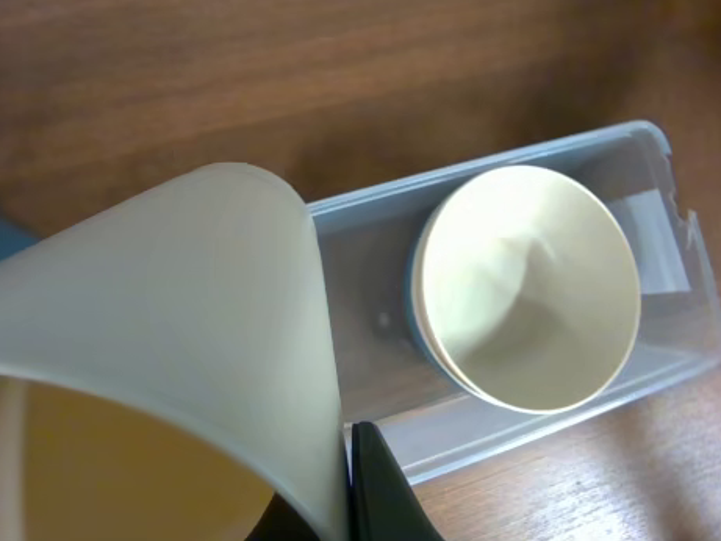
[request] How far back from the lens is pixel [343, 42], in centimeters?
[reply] 43.5 centimeters
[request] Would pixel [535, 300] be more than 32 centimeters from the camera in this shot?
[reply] yes
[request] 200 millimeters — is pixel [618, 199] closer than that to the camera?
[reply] no
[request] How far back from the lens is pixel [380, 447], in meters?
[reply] 0.081 meters
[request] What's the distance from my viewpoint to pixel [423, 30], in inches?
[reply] 17.7 inches
